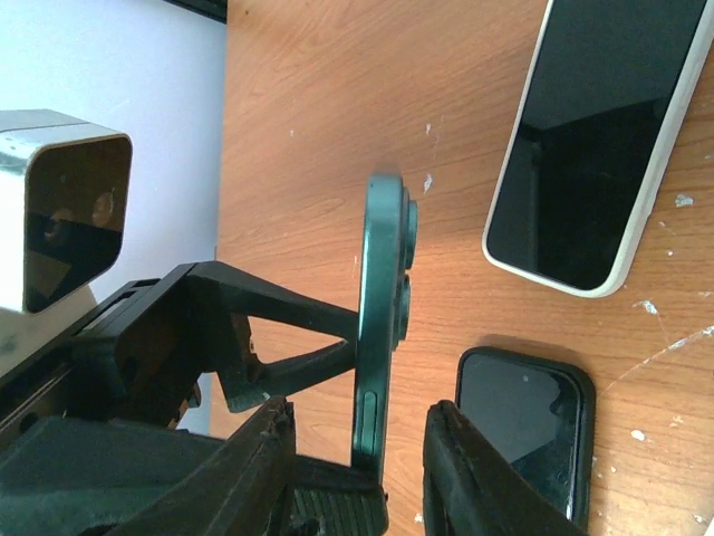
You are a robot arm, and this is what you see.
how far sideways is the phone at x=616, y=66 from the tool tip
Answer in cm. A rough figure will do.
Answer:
11 cm right
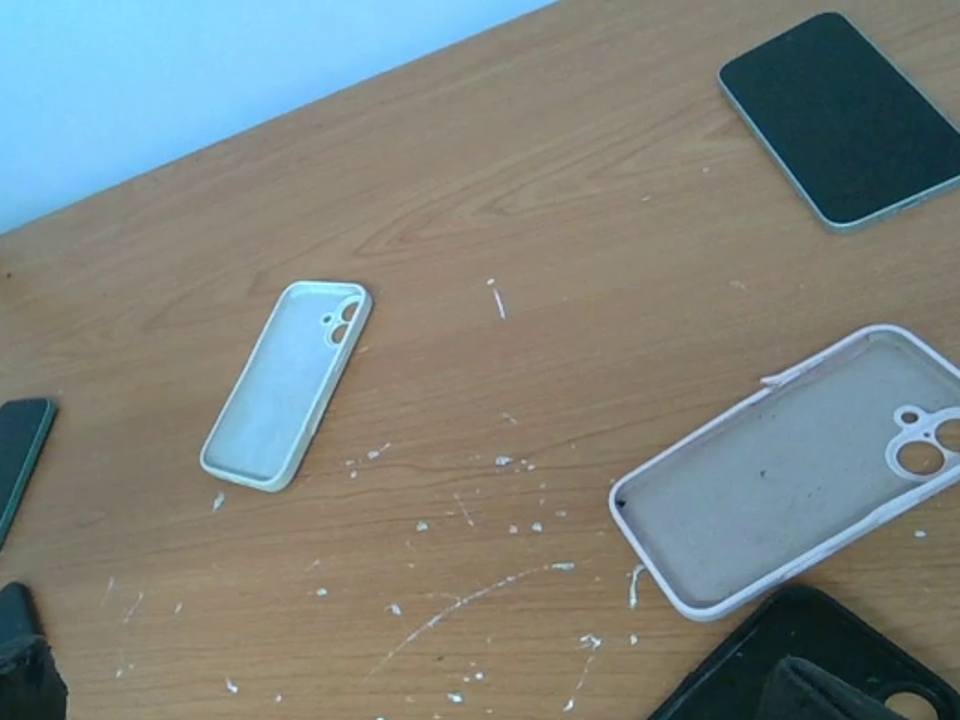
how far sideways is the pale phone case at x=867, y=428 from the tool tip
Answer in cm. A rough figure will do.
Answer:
20 cm right
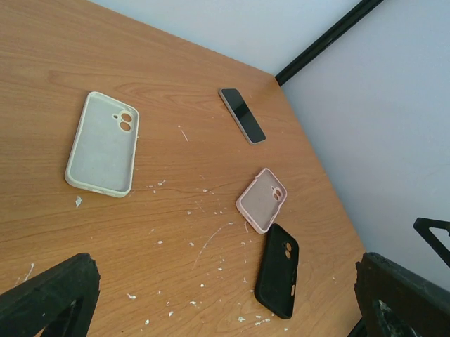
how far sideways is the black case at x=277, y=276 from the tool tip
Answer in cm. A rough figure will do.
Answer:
9 cm right
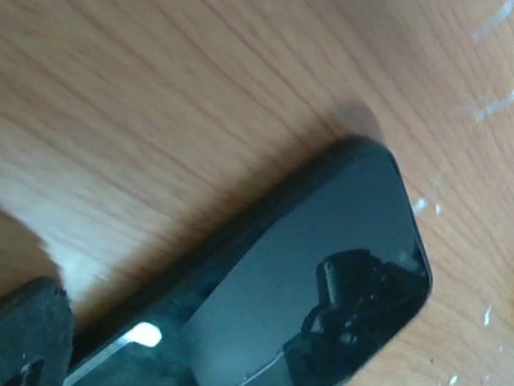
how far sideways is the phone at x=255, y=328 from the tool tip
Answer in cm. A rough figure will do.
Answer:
1 cm left
